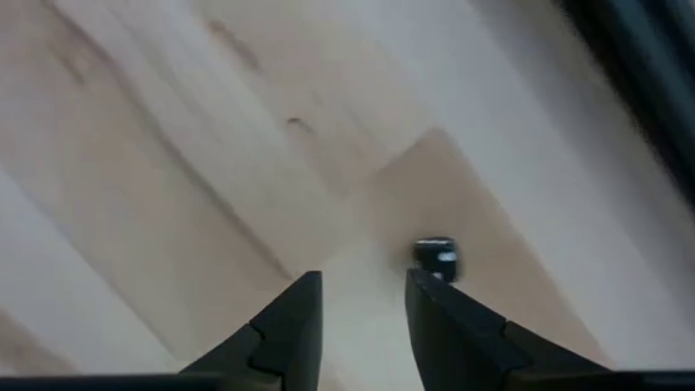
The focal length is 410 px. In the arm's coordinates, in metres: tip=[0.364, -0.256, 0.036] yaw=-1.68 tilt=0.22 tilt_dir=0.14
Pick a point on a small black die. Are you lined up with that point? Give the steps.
Small black die: at (433, 250)
Going straight down, the gripper lands at: (368, 256)
Offset right in the picture ≈ 0.022 m
Offset up in the picture ≈ 0.004 m
Picture right, in the arm's axes = (cos(yaw), sin(yaw)) = (cos(-1.68), sin(-1.68)) = (-0.109, -0.994)
Picture up, in the arm's axes = (-sin(yaw), cos(yaw)) = (0.994, -0.109)
Move = offset right * picture right + offset up * picture up = 0.022 * (-0.109, -0.994) + 0.004 * (0.994, -0.109) = (0.002, -0.022) m
New position = tip + move = (0.364, -0.256) + (0.002, -0.022) = (0.366, -0.278) m
Distance to move = sqrt(0.002^2 + (-0.022)^2) = 0.022 m
Lined up (within 0.02 m)? 0.022 >= 0.02, so no
